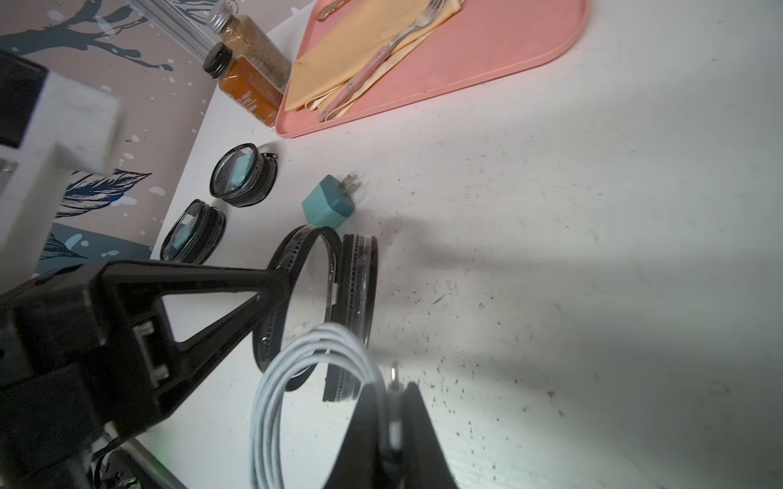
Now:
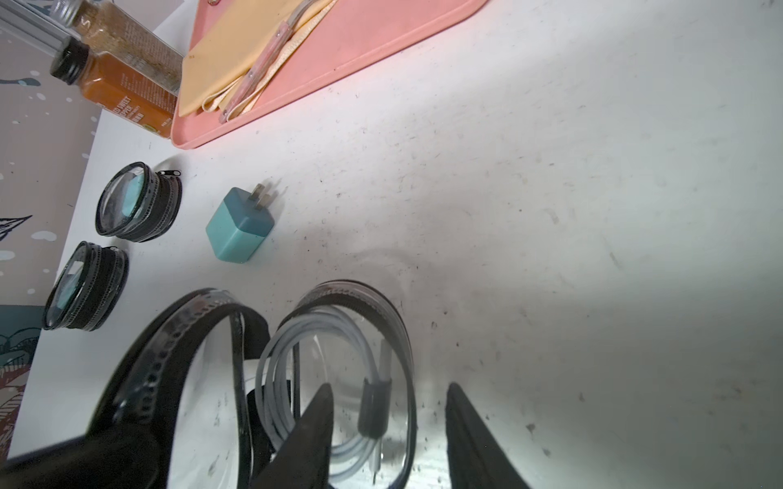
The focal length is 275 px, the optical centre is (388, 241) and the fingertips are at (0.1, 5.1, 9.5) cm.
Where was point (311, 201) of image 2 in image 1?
[388, 195]
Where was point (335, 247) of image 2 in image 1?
[404, 233]
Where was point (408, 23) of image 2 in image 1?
[491, 62]
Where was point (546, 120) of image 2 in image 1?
[600, 157]
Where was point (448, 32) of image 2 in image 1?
[526, 73]
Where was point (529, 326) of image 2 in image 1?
[561, 317]
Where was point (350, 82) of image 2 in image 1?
[434, 102]
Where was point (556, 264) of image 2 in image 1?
[591, 272]
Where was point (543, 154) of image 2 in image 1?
[593, 184]
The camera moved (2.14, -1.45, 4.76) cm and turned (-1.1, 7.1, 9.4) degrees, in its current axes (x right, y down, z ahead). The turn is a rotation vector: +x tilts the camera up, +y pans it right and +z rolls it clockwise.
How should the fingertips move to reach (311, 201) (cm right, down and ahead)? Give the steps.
In image 1: (388, 195)
Lens distortion: small
Without the rotation = (388, 195) rotated by (1.1, -7.1, -9.4) degrees = (346, 193)
Disparity in x = 346 − 311 = 35 px
Pixels from centre = 346 − 388 = -42 px
Depth = (focal length × move right − pixels from centre × move ahead) ÷ disparity = (275 × 2.14 − (-42) × 4.76) ÷ 35 = (588.5 − (-199.92)) ÷ 35 = 788.42 ÷ 35 = 22.5 cm
Right of the camera ≈ -6.3 cm
Down from the camera ≈ -3.1 cm
Offset = (right, down, depth) − fingertips = (-6.3, -3.1, 22.5) − (0.1, 5.1, 9.5) = (-6.4, -8.2, 13.0) cm
Would closing now pinch that exact spot? no
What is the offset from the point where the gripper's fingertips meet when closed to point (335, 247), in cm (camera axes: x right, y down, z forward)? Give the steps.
In image 1: (404, 233)
Lens distortion: small
Without the rotation = (404, 233) rotated by (1.1, -7.1, -9.4) degrees = (368, 228)
Disparity in x = 368 − 335 = 33 px
Pixels from centre = 368 − 388 = -20 px
Depth = (focal length × move right − pixels from centre × move ahead) ÷ disparity = (275 × 2.14 − (-20) × 4.76) ÷ 33 = (588.5 − (-95.2)) ÷ 33 = 683.7 ÷ 33 = 20.7 cm
Right of the camera = (x − centre x) × depth ÷ focal length = (335 − 388) × 20.7 ÷ 275 = -4.0 cm
Down from the camera = (y − centre y) × depth ÷ focal length = (247 − 241) × 20.7 ÷ 275 = 0.5 cm
Offset = (right, down, depth) − fingertips = (-4.0, 0.5, 20.7) − (0.1, 5.1, 9.5) = (-4.1, -4.6, 11.2) cm
Would closing now pinch that exact spot? no
